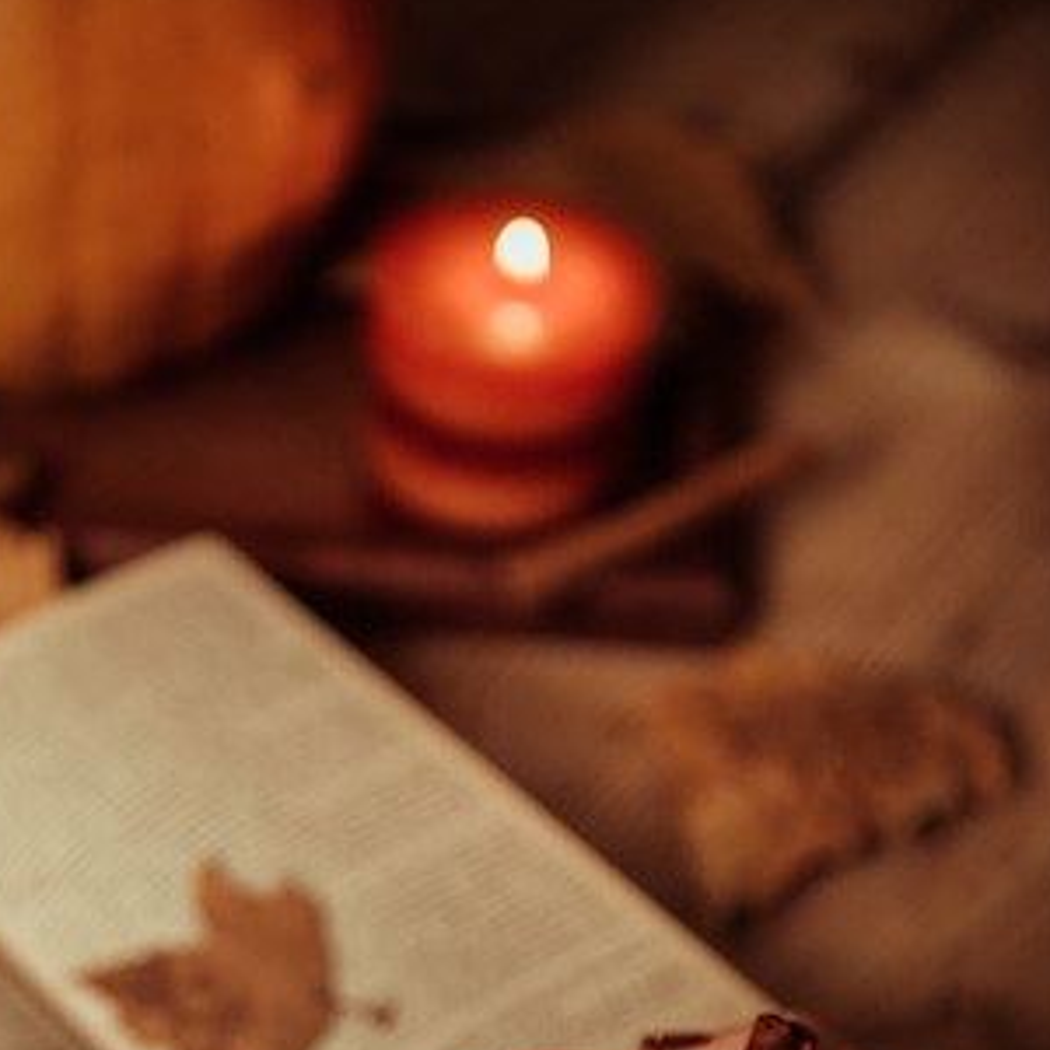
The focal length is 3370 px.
Q: What's the grasp width for the lit candle at (505, 358)?
A. 7.1 centimetres
B. 4.6 centimetres
A: A.
